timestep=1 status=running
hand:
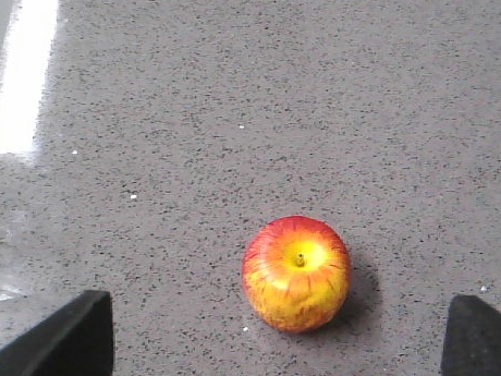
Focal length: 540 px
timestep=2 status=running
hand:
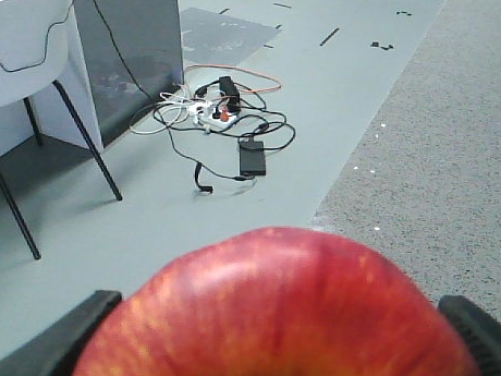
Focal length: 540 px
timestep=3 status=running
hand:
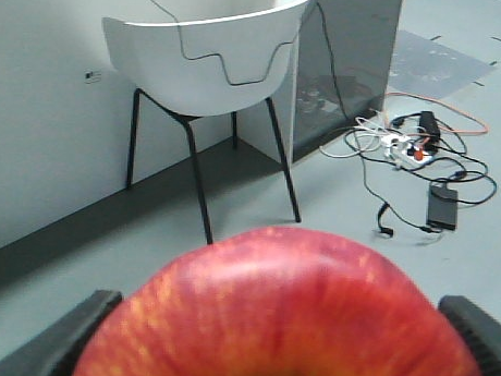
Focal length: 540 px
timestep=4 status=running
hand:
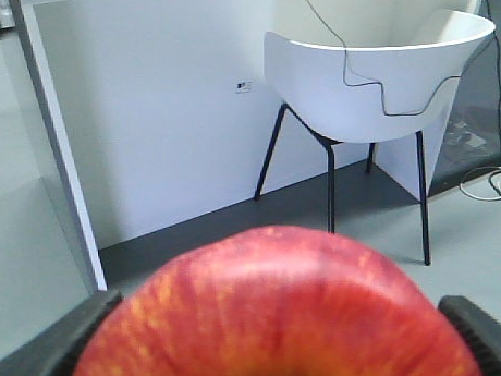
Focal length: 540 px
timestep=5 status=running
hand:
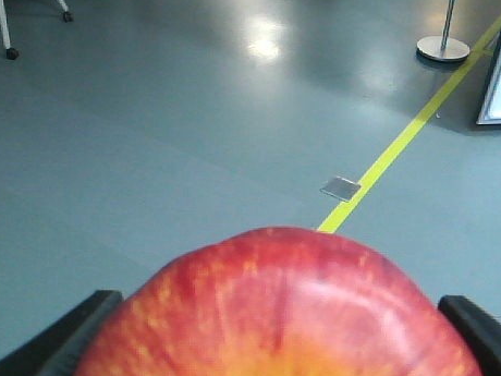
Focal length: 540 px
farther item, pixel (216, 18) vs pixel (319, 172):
Pixel (216, 18)
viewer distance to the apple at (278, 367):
8 cm
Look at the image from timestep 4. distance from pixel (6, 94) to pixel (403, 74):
194 cm
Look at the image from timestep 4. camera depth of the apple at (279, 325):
8 cm
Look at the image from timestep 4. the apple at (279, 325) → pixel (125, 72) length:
144 cm
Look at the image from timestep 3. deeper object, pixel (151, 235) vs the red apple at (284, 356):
Pixel (151, 235)
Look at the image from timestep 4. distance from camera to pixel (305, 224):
187 cm
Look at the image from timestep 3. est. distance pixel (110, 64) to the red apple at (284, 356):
173 cm
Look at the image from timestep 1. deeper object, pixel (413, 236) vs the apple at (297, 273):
Pixel (413, 236)
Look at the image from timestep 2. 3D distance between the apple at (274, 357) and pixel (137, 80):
233 cm
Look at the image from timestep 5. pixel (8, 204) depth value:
191 cm
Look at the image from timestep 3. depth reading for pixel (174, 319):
9 cm
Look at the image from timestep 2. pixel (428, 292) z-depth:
54 cm
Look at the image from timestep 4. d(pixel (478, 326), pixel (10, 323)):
165 cm
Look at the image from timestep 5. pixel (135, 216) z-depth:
185 cm
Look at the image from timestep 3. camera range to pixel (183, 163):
213 cm
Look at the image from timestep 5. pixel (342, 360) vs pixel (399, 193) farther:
Pixel (399, 193)
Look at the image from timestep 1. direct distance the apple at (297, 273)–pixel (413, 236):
13 cm
